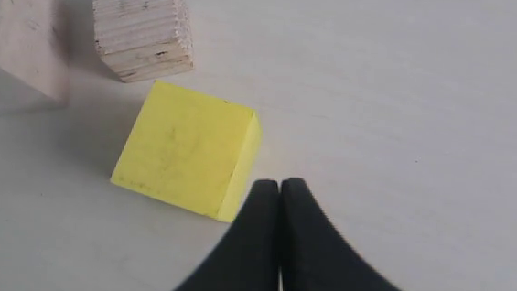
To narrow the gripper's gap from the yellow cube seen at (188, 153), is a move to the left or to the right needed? left
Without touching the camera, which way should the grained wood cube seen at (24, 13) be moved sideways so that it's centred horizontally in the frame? right
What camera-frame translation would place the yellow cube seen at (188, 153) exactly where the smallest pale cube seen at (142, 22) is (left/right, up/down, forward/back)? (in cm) left: 3.5, up: 7.3 and forward: 3.8
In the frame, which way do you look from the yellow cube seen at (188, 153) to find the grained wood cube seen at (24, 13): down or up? up
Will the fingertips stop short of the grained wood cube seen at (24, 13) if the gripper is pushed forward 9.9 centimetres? Yes.
